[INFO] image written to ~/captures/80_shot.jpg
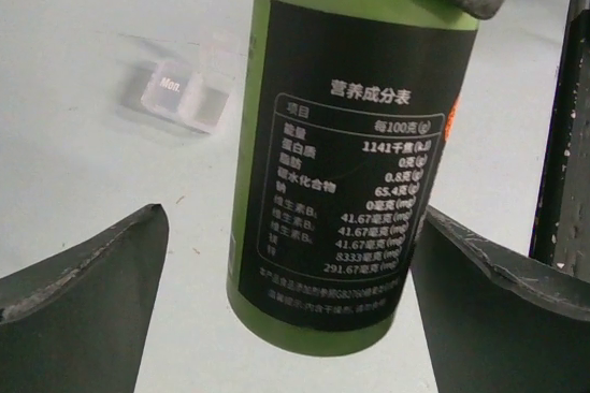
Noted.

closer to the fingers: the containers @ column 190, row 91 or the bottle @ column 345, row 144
the bottle
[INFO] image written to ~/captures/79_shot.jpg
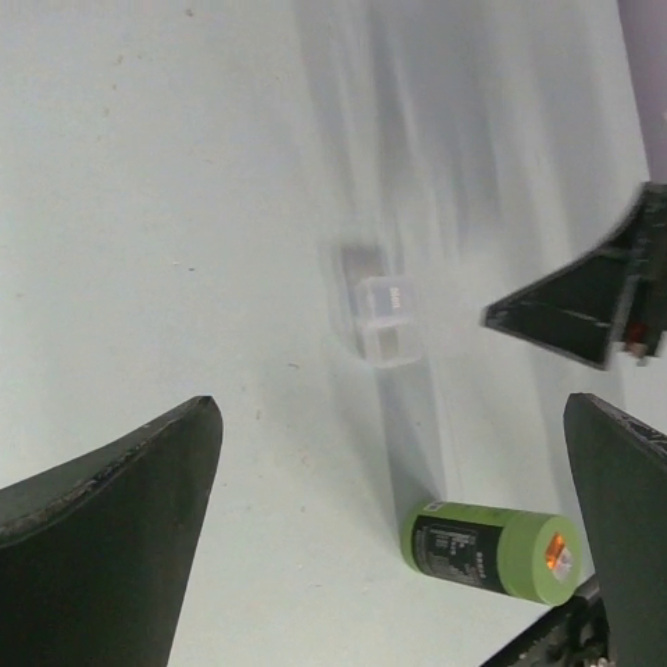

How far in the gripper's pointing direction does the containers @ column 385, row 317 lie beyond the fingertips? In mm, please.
185 mm
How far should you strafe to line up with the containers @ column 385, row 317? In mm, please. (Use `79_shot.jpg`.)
left 6 mm
